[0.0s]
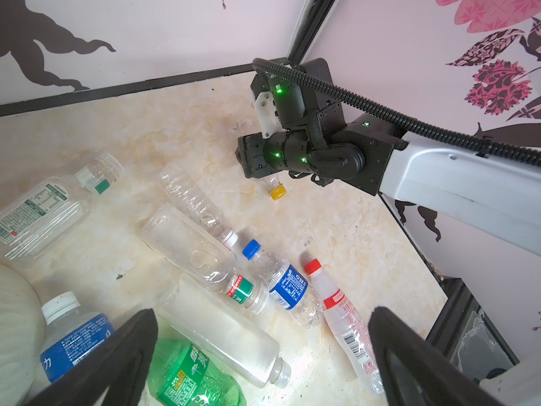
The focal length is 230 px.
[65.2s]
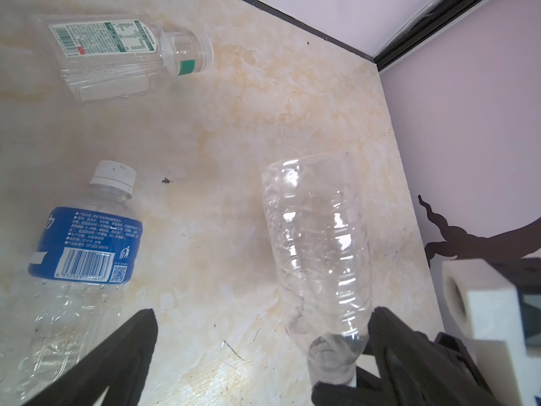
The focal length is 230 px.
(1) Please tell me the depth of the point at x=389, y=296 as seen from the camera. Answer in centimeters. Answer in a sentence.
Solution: The point at x=389, y=296 appears at a camera distance of 45.1 centimetres.
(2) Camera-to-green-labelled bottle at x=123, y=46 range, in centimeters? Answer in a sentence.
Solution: The estimated depth of the green-labelled bottle at x=123, y=46 from the camera is 18.8 centimetres.
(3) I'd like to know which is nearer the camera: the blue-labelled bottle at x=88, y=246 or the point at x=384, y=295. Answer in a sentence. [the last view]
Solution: Of the blue-labelled bottle at x=88, y=246 and the point at x=384, y=295, the shallower in depth is the blue-labelled bottle at x=88, y=246.
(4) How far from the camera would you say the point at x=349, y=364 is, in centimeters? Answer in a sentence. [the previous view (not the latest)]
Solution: The distance between the lens and the point at x=349, y=364 is 42.0 centimetres.
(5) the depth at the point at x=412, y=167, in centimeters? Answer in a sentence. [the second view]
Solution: From where the picture was taken, the point at x=412, y=167 is about 63.1 centimetres away.
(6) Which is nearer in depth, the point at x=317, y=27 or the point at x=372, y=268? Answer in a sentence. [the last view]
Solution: Comparing the point at x=317, y=27 and the point at x=372, y=268, the smaller distance from the camera belongs to the point at x=372, y=268.
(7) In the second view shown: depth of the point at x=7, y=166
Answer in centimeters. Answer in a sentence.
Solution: From where the picture was taken, the point at x=7, y=166 is about 17.7 centimetres away.
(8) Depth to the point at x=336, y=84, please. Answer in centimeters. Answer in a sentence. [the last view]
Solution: The estimated depth of the point at x=336, y=84 from the camera is 48.5 centimetres.
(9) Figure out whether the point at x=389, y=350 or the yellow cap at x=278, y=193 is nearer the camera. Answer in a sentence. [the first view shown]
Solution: Of the yellow cap at x=278, y=193 and the point at x=389, y=350, nearest the camera position is the point at x=389, y=350.
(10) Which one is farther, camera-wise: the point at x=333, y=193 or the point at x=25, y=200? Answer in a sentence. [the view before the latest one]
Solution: Given the point at x=333, y=193 and the point at x=25, y=200, the farther one from the lens is the point at x=333, y=193.
